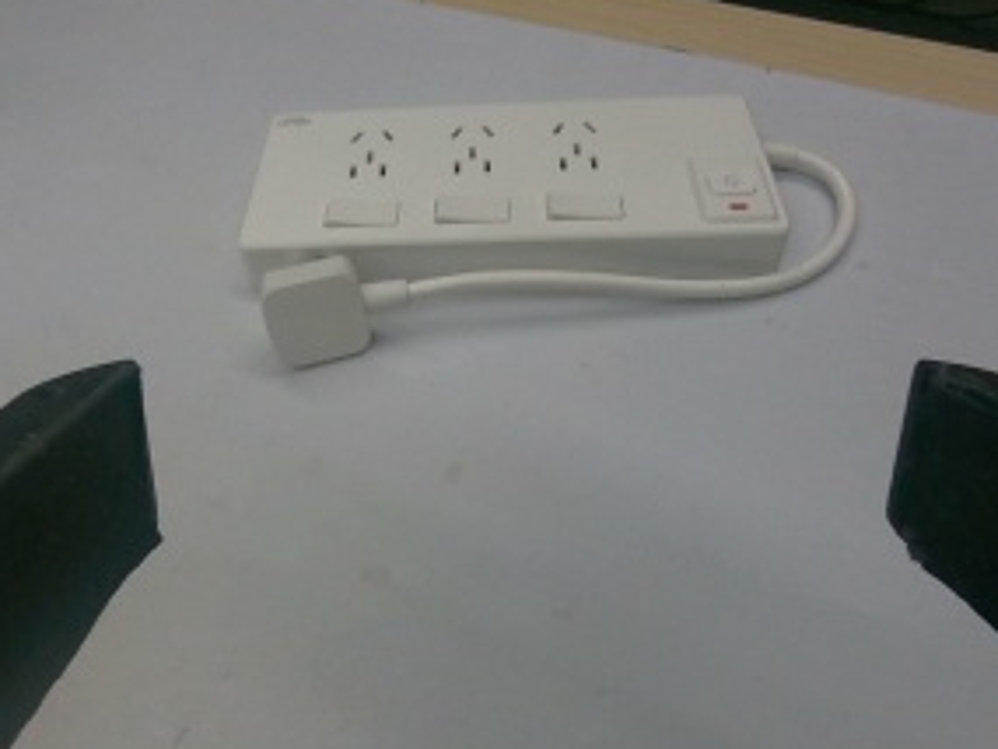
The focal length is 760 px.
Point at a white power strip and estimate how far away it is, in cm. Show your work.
Pixel: (593, 194)
Opposite edges: (243, 249), (817, 159)
Apparent size = sqrt((817 - 243)**2 + (249 - 159)**2) = 581 px
Physical size ~ 24.4 cm
Depth = focal length * physical size / apparent size = 760 * 24.4 / 581 = 31.9 cm
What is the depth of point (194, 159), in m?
0.372
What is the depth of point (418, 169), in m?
0.317
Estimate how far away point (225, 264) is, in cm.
32.6
